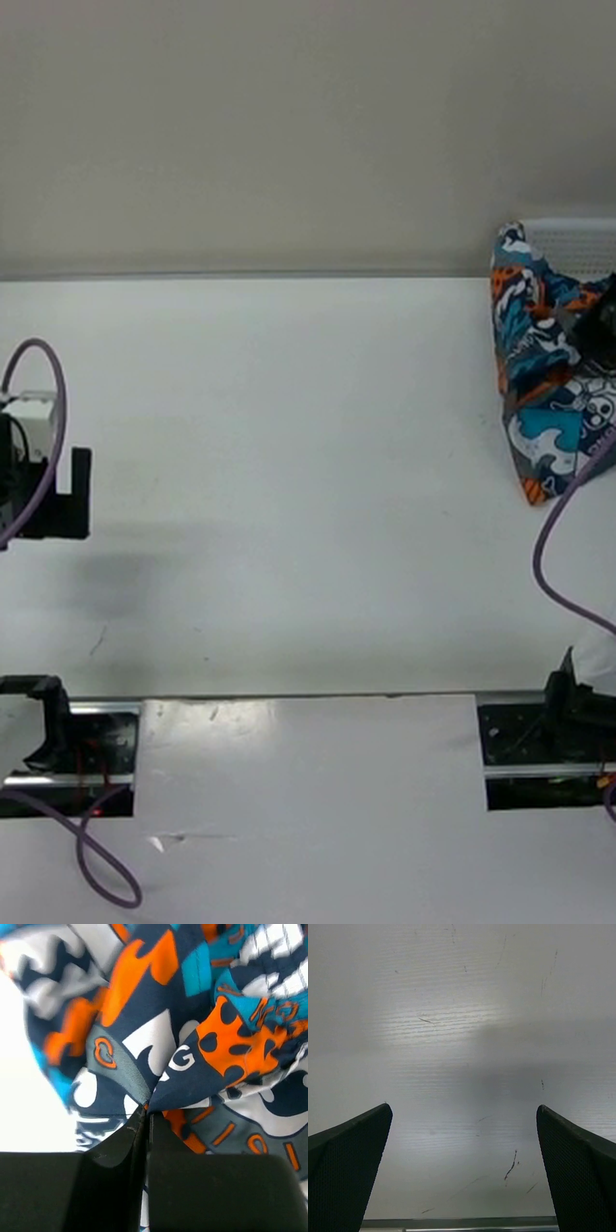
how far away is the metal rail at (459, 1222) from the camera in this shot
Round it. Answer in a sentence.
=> I'd estimate 31 centimetres.
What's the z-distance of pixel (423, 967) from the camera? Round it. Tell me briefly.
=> Roughly 26 centimetres.
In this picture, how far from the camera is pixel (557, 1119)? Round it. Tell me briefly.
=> Around 11 centimetres.
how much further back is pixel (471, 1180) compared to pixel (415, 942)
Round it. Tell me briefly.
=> About 4 centimetres further away.
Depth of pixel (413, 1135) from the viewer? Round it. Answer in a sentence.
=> The camera is 30 centimetres from pixel (413, 1135).
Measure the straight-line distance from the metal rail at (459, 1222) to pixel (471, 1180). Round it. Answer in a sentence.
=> My estimate is 6 centimetres.
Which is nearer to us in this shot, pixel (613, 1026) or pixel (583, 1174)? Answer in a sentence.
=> Pixel (583, 1174) is nearer the lens.
